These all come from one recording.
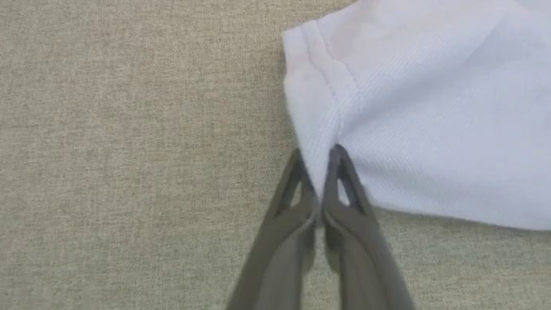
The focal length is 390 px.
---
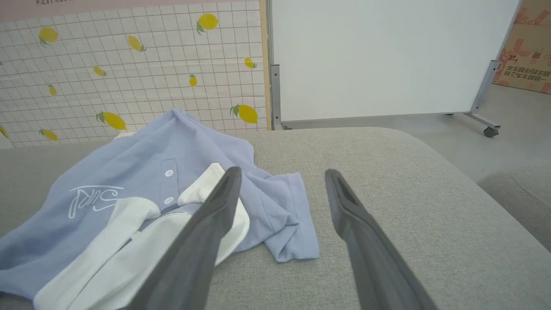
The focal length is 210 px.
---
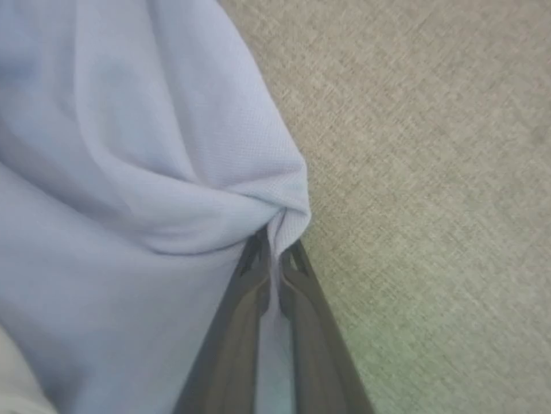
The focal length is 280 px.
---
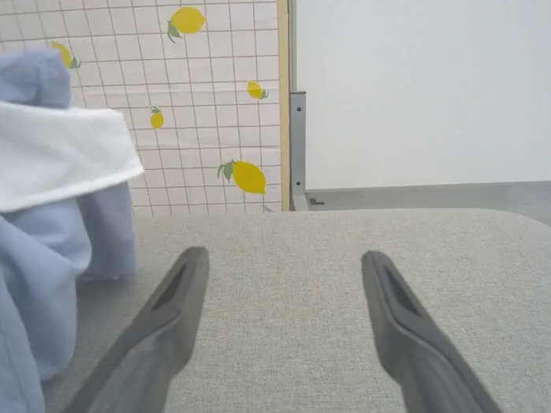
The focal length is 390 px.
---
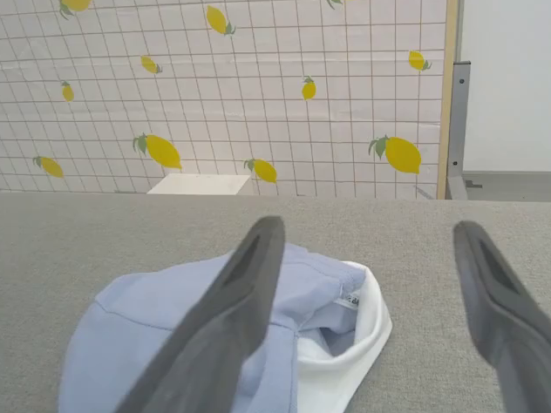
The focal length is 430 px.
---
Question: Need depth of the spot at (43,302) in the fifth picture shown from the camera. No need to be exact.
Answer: 0.39m

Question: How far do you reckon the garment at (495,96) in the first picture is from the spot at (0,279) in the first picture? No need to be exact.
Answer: 0.22m

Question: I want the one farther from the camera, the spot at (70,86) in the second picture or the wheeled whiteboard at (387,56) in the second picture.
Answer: the wheeled whiteboard at (387,56) in the second picture

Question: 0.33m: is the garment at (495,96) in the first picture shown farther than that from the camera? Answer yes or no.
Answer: no

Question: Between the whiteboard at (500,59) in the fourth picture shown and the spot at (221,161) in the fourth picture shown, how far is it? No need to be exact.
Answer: 0.78m

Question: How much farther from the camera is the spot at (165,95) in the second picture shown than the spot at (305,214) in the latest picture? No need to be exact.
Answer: 0.41m

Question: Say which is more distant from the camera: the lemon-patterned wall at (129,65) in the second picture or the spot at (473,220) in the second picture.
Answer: the lemon-patterned wall at (129,65) in the second picture

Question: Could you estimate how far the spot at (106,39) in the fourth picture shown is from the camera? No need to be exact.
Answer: 0.83m

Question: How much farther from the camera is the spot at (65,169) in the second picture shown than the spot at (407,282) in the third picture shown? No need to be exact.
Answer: 0.24m

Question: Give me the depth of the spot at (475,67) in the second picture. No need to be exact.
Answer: 1.05m

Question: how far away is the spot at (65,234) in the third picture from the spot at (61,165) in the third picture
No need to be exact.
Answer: 0.02m

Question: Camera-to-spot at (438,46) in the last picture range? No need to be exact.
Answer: 0.80m

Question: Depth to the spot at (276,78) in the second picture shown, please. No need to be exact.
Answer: 1.01m

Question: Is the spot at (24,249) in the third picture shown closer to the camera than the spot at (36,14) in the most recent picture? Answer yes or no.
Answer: yes

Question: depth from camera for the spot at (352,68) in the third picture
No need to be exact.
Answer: 0.10m

